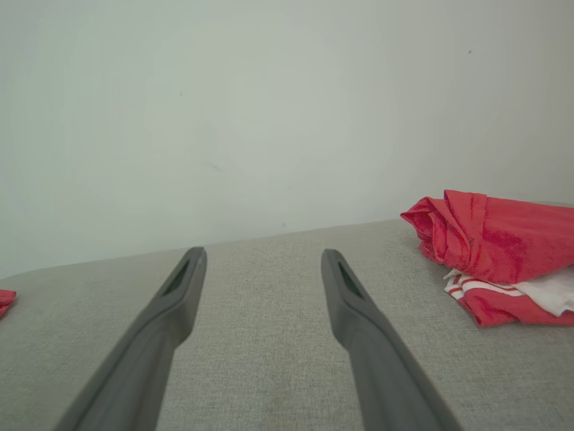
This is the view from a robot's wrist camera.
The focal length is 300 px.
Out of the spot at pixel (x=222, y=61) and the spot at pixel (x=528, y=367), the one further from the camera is the spot at pixel (x=222, y=61).
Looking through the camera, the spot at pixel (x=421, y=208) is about 33 centimetres away.
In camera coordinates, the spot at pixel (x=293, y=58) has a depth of 57 centimetres.
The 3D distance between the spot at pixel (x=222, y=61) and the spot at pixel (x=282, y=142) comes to 20 centimetres.
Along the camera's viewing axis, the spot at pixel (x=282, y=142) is 64 centimetres out.
